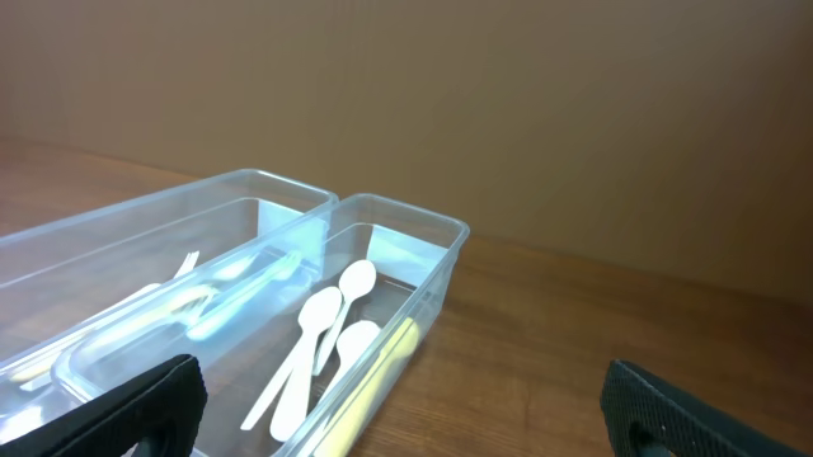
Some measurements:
is the container at (235,329) on the gripper's right side
(A) Yes
(B) No
B
how far till the fingertips are even with the container at (235,329)
(A) 0.127 m
(B) 0.215 m
B
